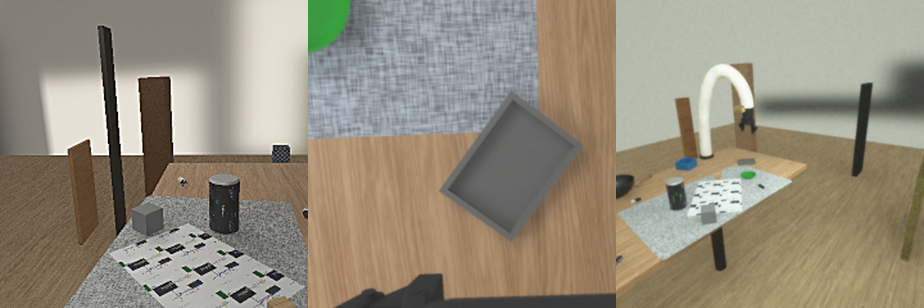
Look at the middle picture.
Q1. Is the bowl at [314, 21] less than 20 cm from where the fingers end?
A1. No.

